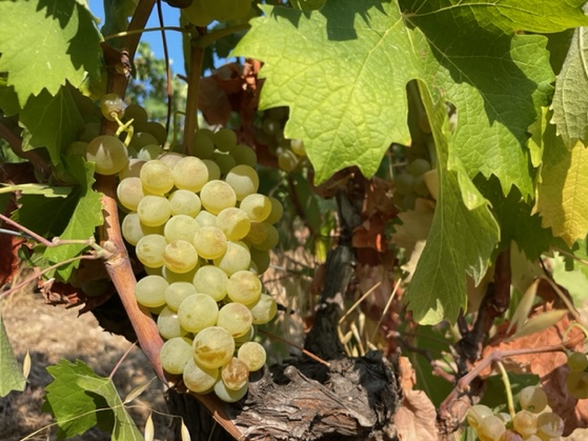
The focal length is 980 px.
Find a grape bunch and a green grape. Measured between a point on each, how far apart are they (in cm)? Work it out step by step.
Grape bunch: pixel (197, 253), depth: about 42.5 cm
Green grape: pixel (213, 347), depth: about 40.7 cm
Gap across the image: about 4.0 cm
Depth gap = 42.5 - 40.7 = 1.8 cm
Distance = sqrt(gap across the image^2 + depth gap^2) = sqrt(4.0^2 + 1.8^2) = 4.4 cm
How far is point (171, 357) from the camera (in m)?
0.410
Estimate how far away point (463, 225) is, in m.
0.418
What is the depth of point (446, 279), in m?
0.439
